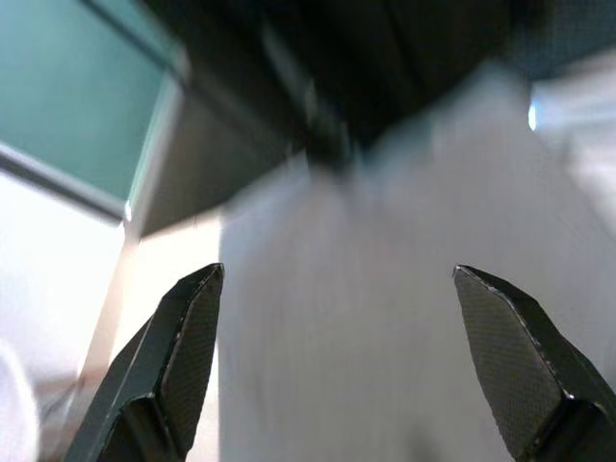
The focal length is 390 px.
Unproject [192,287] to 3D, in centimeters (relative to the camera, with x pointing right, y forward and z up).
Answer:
(-2.6, 9.0, -1.4)

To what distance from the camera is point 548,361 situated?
70 mm

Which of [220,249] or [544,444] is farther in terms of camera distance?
[220,249]

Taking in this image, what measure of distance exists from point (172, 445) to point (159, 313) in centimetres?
2.5

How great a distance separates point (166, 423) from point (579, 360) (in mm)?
75

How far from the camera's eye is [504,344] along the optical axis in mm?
83

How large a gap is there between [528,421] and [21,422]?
3.477 ft

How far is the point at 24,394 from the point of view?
84.9cm

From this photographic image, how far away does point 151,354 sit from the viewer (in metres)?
0.073

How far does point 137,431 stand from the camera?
65 millimetres

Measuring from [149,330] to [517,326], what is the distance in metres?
0.075

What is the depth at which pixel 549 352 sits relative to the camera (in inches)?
2.84

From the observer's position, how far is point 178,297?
86 mm

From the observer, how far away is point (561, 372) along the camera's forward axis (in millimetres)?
68

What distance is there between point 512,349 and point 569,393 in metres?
0.015

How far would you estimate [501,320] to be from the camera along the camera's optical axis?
8.6 centimetres

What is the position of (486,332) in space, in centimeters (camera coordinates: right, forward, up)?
(4.4, 9.5, -2.6)

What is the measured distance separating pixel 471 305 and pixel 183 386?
7.6 cm

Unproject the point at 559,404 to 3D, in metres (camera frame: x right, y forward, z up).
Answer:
(0.043, 0.067, -0.030)
